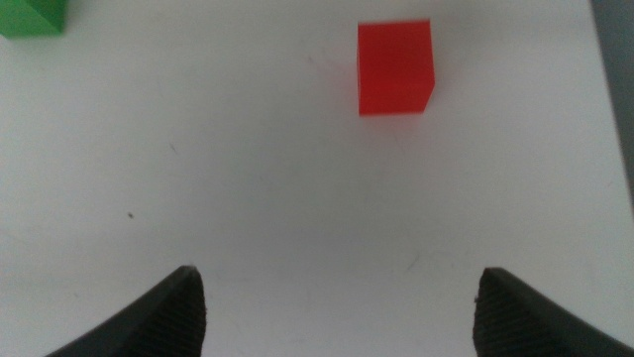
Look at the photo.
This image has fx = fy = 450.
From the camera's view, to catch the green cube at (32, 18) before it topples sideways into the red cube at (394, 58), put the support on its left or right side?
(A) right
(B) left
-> (A)
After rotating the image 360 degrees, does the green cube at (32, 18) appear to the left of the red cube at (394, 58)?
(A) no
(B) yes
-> (B)
